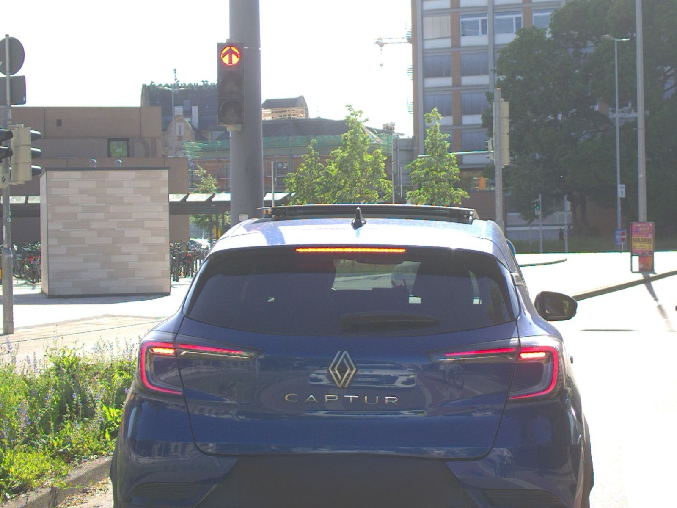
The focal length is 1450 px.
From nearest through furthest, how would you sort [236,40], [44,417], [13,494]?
[13,494] → [44,417] → [236,40]

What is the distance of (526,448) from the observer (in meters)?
4.97

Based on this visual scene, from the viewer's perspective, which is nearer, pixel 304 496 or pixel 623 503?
pixel 304 496

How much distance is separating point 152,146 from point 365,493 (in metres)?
66.2

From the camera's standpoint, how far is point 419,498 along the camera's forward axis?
4952 mm

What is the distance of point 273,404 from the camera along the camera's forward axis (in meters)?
5.01

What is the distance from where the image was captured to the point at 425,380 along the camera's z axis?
492 cm

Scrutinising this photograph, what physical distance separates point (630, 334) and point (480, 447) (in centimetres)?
1517

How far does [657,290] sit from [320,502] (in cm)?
2677

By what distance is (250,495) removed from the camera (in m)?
4.97

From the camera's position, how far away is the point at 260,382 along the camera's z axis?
4967 millimetres

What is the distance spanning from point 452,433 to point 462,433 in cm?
4

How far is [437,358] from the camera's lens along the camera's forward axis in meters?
4.94

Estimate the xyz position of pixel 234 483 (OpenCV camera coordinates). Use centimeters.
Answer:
(-36, 78, 497)

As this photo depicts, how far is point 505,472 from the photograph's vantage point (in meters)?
4.92

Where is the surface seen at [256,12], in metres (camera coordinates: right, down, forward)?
(-0.81, -2.37, 14.33)

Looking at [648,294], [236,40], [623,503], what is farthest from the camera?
[648,294]

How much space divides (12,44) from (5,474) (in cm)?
1588

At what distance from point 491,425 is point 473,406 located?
0.09 metres

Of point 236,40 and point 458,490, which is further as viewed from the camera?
point 236,40

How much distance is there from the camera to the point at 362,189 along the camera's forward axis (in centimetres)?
6259

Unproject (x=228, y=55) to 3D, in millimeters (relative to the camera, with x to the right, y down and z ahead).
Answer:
(-1067, -1918, 14083)

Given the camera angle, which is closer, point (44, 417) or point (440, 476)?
point (440, 476)
